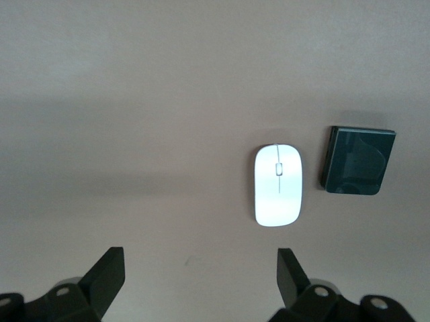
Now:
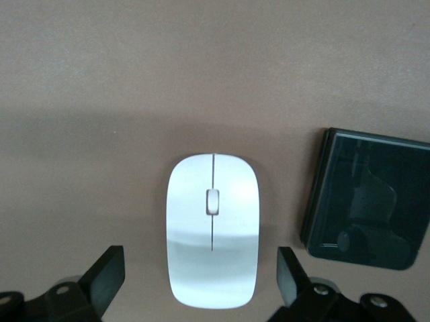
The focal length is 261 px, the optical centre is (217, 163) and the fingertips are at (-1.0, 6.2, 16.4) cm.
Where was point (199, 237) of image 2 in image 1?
[273, 187]
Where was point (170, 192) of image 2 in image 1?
[257, 165]
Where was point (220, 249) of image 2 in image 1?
[283, 192]
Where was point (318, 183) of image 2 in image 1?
[329, 156]
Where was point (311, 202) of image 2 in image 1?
[326, 165]
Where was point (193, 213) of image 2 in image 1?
[269, 175]
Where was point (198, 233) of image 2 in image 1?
[272, 185]
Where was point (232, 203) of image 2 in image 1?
[288, 169]
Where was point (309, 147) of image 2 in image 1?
[324, 135]
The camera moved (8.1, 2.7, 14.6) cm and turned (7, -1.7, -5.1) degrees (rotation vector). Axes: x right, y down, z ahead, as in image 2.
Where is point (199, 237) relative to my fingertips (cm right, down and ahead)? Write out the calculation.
In image 1: (273, 187)
Lens distortion: small
Corrected for the turn = (273, 187) rotated by (-7, 1.7, 5.1) degrees = (279, 225)
Shift in x = 279 - 199 = 80 px
Pixels from centre = 279 - 217 = 62 px
Depth = (focal length · move right - pixels from centre · move ahead) / shift = (261 · 8.1 - 62 · 14.6) / 80 = (2114.1 - 905.2) / 80 = 1208.9 / 80 = 15.1 cm
Right of the camera = (x - centre x) · depth / focal length = (199 - 217) · 15.1 / 261 = -1.0 cm
Down from the camera = (y - centre y) · depth / focal length = (237 - 163) · 15.1 / 261 = 4.3 cm
From the fingertips = (right, down, depth) - fingertips = (-1.0, 4.3, 15.1) - (-1.0, 6.2, 16.4) = (0.0, -1.9, -1.3) cm
Would closing now pinch that exact spot? no
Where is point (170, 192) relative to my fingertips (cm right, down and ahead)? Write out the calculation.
In image 1: (257, 165)
Lens distortion: small
Corrected for the turn = (257, 165) rotated by (-7, 1.7, 5.1) degrees = (264, 201)
Shift in x = 264 - 170 = 94 px
Pixels from centre = 264 - 217 = 47 px
Depth = (focal length · move right - pixels from centre · move ahead) / shift = (261 · 8.1 - 47 · 14.6) / 94 = (2114.1 - 686.2) / 94 = 1427.9 / 94 = 15.2 cm
Right of the camera = (x - centre x) · depth / focal length = (170 - 217) · 15.2 / 261 = -2.7 cm
Down from the camera = (y - centre y) · depth / focal length = (192 - 163) · 15.2 / 261 = 1.7 cm
From the fingertips = (right, down, depth) - fingertips = (-2.7, 1.7, 15.2) - (-1.0, 6.2, 16.4) = (-1.7, -4.5, -1.2) cm
Would closing now pinch that exact spot? no
